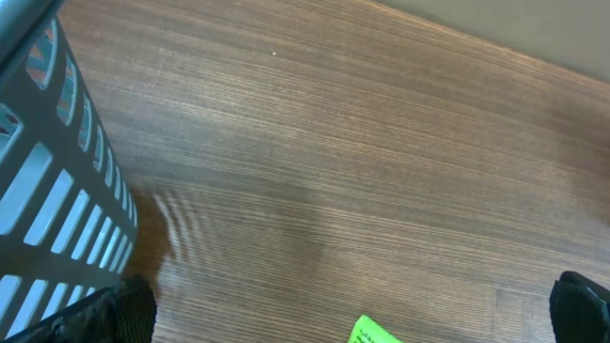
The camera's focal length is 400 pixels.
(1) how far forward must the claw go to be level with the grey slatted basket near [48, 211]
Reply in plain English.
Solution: Close to 47 millimetres.
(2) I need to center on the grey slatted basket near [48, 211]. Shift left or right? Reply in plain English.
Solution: Looks like left.
